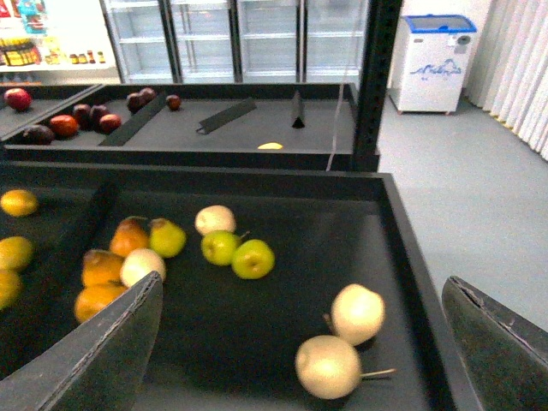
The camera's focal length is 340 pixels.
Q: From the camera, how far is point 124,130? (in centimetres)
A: 131.6 cm.
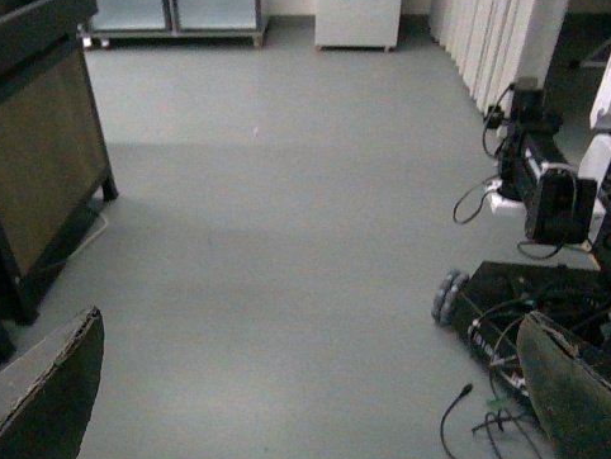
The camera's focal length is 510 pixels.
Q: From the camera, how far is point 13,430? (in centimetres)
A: 6.8 cm.
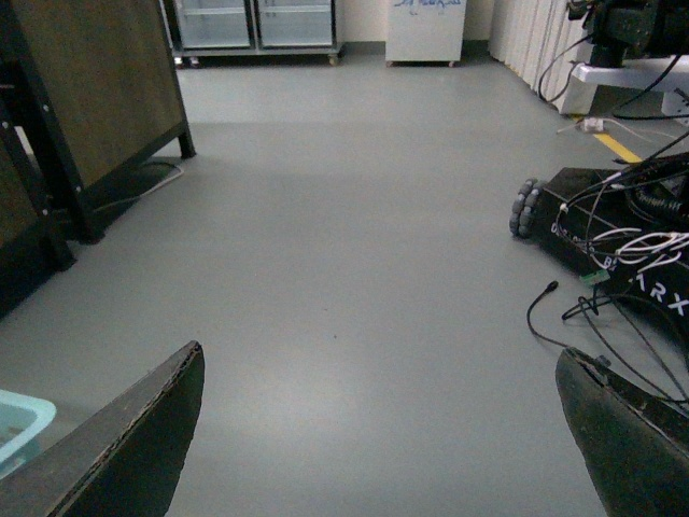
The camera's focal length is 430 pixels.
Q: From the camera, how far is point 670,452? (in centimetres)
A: 6.9 cm.
